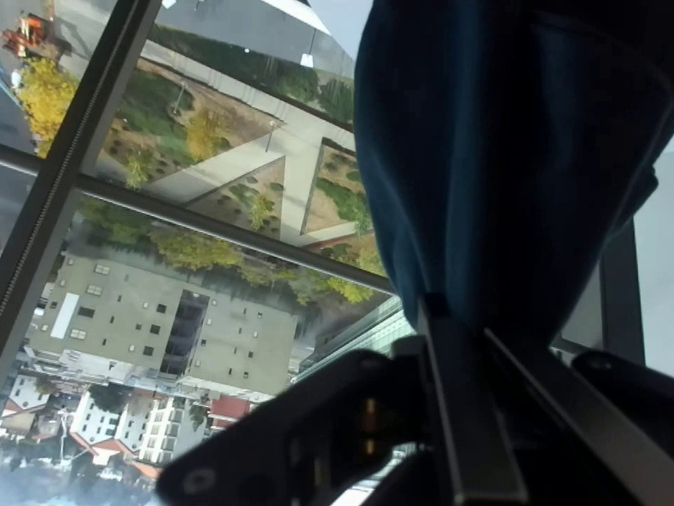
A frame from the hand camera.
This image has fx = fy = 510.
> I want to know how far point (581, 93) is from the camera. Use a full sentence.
The camera sees point (581, 93) at a depth of 12.4 cm.
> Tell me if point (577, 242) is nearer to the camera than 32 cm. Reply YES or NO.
YES
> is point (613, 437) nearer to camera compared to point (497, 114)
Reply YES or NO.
YES
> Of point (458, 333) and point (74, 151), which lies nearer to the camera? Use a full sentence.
Of point (458, 333) and point (74, 151), the camera is closer to point (458, 333).
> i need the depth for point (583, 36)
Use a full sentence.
Relative to the camera, point (583, 36) sits at a depth of 12.2 cm.
